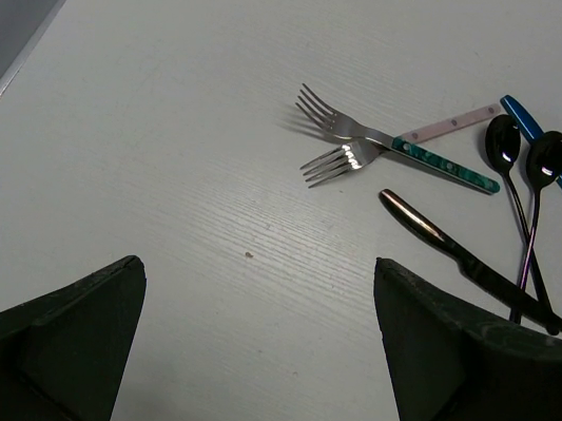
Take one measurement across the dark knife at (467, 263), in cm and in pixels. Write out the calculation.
True size ≈ 19.9 cm
Endpoints: (379, 197), (555, 328)
Size in pixels = √((555 − 379)² + (328 − 197)²) = 219 px
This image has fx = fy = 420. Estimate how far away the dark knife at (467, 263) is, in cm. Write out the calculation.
Depth = focal length × true size ÷ size in pixels = 420 × 19.9 ÷ 219 = 38.2 cm
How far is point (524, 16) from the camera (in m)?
0.44
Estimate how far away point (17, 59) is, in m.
0.37
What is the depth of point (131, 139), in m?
0.36
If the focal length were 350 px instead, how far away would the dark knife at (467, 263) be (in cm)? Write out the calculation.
Depth = focal length × true size ÷ size in pixels = 350 × 19.9 ÷ 219 = 31.8 cm
